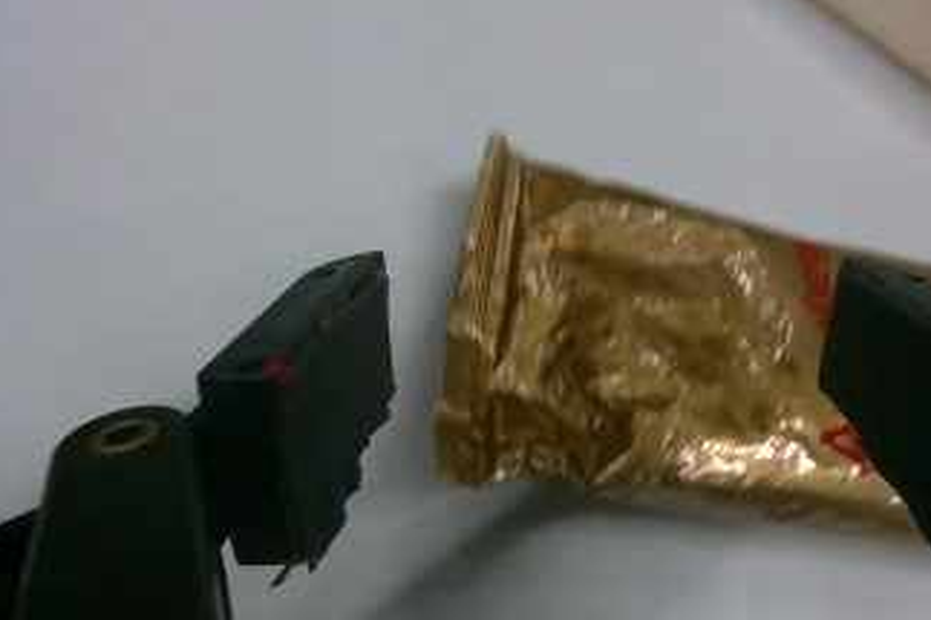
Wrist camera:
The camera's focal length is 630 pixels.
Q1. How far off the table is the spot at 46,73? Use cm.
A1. It's 0.0 cm up.

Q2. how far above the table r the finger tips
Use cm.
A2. The drop is 4.9 cm.

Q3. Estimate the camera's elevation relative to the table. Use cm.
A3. The camera is at 14.2 cm.

